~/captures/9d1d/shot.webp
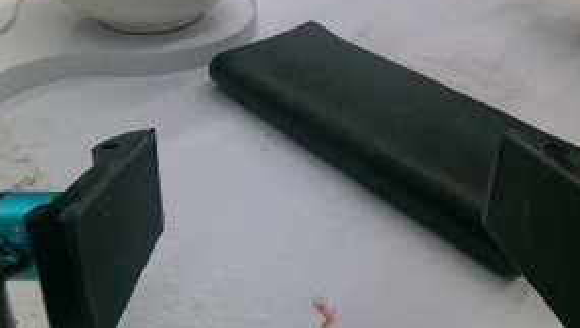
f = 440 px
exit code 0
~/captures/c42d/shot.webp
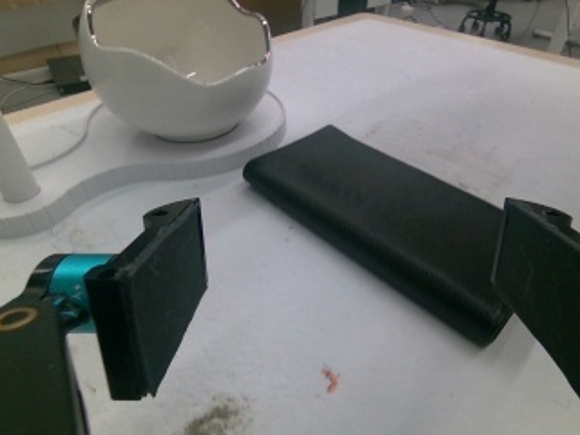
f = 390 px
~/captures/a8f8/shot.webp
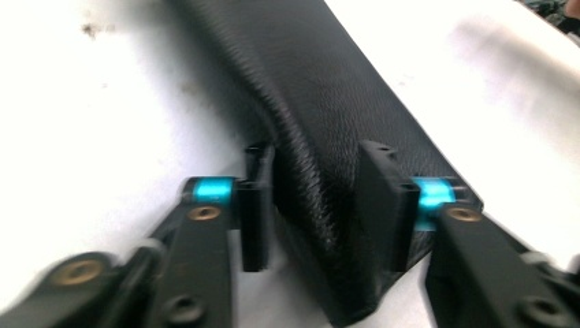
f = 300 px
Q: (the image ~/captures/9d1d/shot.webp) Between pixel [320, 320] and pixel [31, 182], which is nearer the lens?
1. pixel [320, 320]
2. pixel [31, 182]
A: 1.
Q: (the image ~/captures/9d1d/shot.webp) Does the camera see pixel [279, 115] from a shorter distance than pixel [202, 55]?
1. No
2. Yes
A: 2.
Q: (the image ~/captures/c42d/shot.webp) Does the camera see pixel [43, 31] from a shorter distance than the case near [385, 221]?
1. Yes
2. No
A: 2.
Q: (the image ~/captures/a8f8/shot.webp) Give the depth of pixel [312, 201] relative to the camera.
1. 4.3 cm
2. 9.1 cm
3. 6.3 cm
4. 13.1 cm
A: 2.
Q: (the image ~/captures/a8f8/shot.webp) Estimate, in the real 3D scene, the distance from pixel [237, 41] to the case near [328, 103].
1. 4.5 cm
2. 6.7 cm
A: 1.
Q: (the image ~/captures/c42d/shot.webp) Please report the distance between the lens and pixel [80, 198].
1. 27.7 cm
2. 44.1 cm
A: 1.
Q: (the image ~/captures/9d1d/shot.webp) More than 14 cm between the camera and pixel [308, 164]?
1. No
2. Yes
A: 2.
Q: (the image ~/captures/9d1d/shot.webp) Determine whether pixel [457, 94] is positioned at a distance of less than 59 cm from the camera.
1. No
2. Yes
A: 2.
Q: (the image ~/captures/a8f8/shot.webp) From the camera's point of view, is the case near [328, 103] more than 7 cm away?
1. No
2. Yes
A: 2.
